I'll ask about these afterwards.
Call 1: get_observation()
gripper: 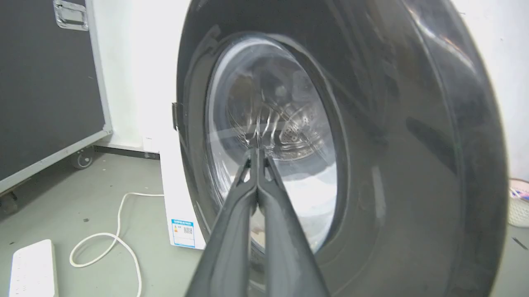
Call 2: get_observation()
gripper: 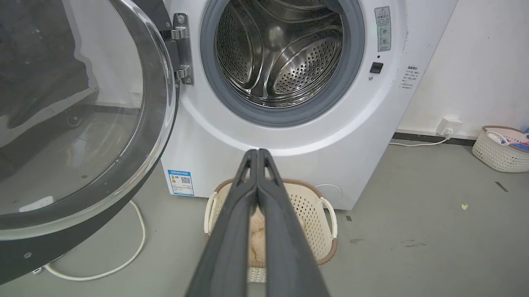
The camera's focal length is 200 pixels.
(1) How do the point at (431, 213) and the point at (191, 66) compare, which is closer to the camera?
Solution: point at (191, 66)
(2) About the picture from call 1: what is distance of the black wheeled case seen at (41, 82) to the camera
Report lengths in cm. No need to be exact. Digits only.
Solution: 73
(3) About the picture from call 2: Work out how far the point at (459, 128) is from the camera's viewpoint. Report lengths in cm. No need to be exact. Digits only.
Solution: 104
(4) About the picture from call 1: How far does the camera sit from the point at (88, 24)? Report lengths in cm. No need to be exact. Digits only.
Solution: 88
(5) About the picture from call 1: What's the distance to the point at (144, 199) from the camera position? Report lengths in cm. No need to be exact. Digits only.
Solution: 86
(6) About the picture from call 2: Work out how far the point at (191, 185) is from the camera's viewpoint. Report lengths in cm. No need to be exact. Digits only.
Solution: 63
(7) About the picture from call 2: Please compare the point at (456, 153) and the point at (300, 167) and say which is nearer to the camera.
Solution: point at (300, 167)
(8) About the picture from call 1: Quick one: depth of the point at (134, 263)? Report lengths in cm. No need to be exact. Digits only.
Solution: 59
